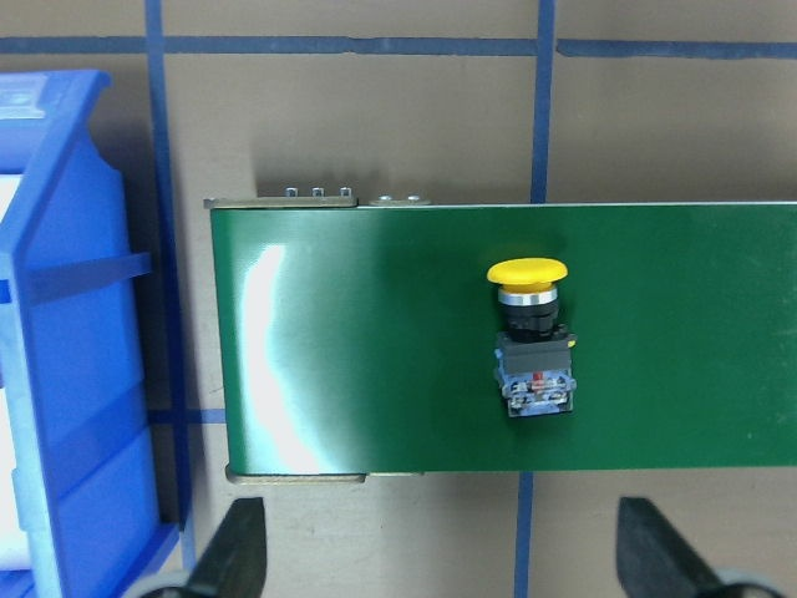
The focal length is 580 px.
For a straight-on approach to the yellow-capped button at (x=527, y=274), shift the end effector 5 cm right and 6 cm up.
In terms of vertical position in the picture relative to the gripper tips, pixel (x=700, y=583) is further down.
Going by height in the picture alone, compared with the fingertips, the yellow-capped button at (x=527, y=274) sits higher.
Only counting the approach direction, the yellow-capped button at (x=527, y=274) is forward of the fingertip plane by 15 cm.
